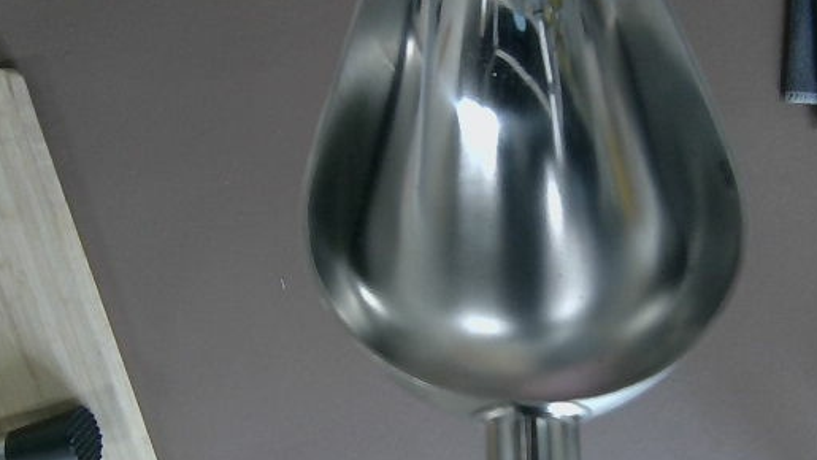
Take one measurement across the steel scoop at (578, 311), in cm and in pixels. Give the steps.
Actual size ≈ 7.5 cm
Opposite edges: (335, 311), (714, 311)
Apparent size = 714 − 335 = 379 px
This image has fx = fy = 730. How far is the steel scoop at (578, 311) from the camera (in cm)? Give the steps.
Distance from the camera = focal length × actual size ÷ apparent size = 730 × 7.5 ÷ 379 = 14.4 cm
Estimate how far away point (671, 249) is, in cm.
13.8
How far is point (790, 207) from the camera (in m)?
0.428
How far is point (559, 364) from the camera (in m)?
0.129
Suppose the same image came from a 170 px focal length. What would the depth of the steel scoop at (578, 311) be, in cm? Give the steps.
Distance from the camera = focal length × actual size ÷ apparent size = 170 × 7.5 ÷ 379 = 3.4 cm
